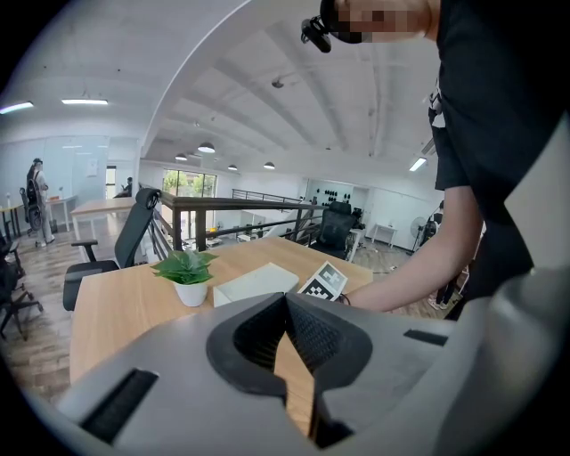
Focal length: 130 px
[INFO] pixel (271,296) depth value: 10 cm
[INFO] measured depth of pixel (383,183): 421 cm
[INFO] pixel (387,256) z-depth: 330 cm
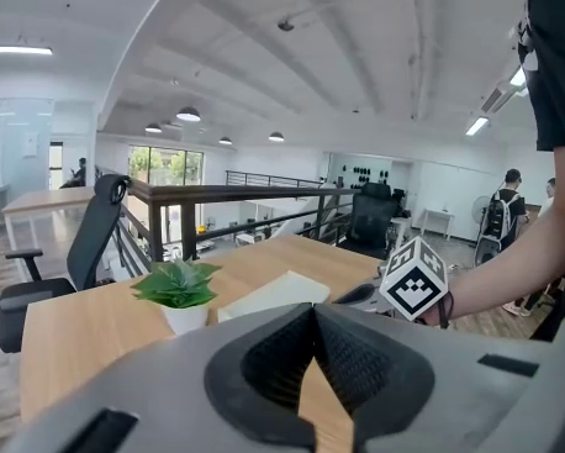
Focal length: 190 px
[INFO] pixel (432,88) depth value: 247 cm
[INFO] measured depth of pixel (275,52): 268 cm
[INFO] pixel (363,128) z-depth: 462 cm
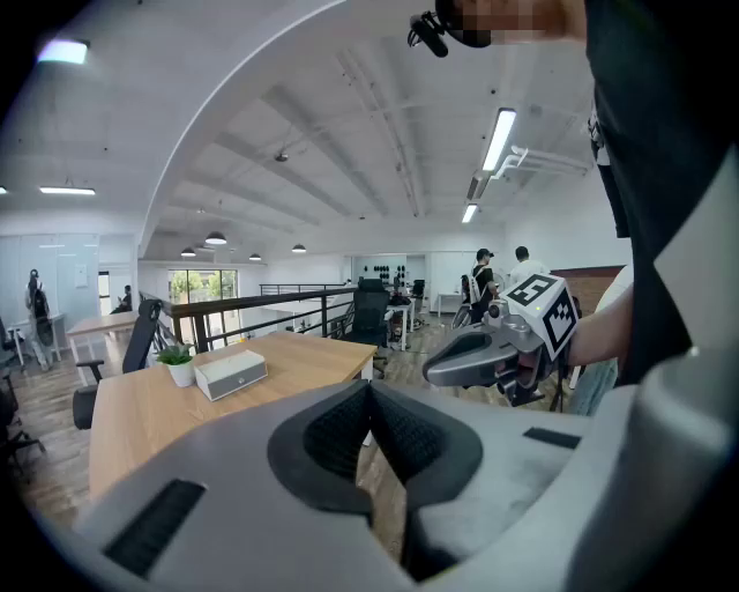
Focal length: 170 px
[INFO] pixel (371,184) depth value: 383 cm
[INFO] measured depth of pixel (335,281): 565 cm
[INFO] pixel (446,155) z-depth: 253 cm
